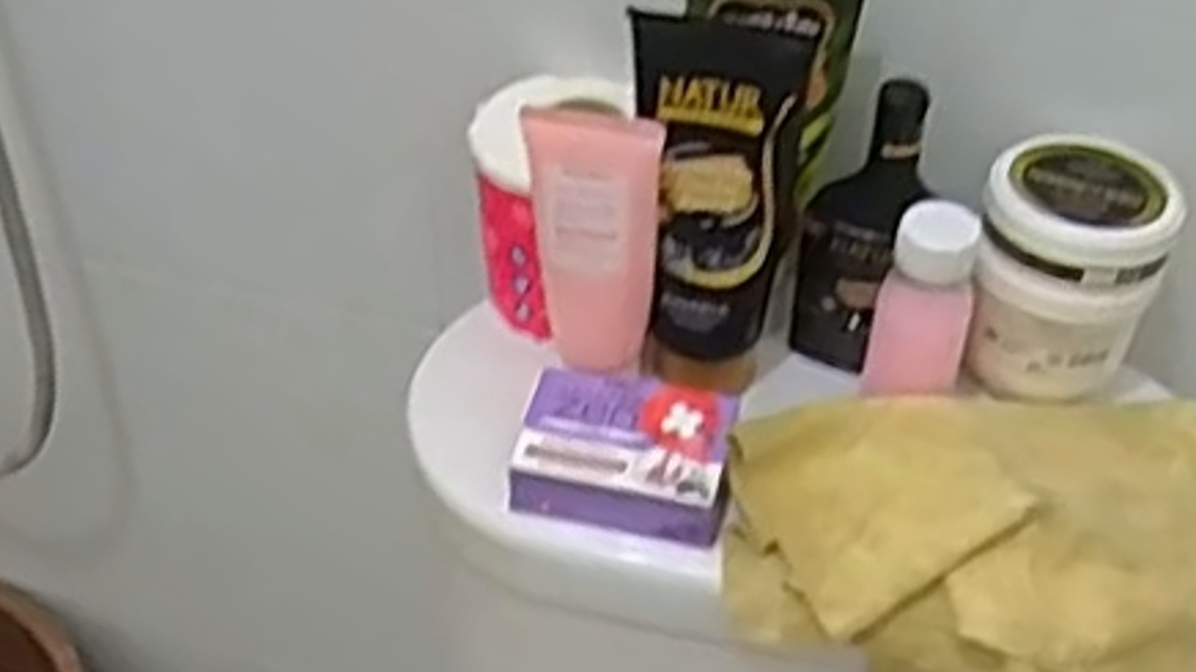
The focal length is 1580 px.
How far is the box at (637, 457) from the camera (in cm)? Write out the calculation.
Opposite edges: (512, 450), (727, 493)
Actual span ≈ 9.5 cm
Apparent span = √((727 − 512)² + (493 − 450)²) = 219 px
Depth = focal length × actual span / apparent span = 1580 × 9.5 / 219 = 68.5 cm
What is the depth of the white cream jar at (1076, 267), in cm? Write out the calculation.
Opposite edges: (1071, 134), (1071, 401)
Actual span ≈ 11.7 cm
Apparent span = 401 − 134 = 267 px
Depth = focal length × actual span / apparent span = 1580 × 11.7 / 267 = 69.2 cm
